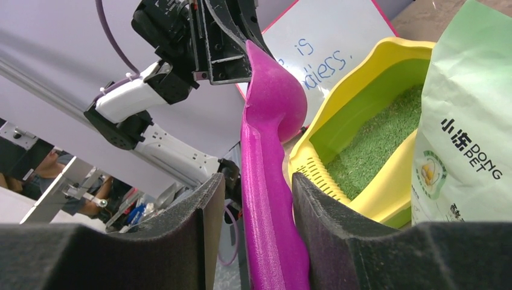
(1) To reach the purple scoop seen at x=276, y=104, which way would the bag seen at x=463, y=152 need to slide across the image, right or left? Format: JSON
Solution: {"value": "left"}
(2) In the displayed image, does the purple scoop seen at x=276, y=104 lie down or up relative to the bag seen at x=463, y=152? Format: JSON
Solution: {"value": "up"}
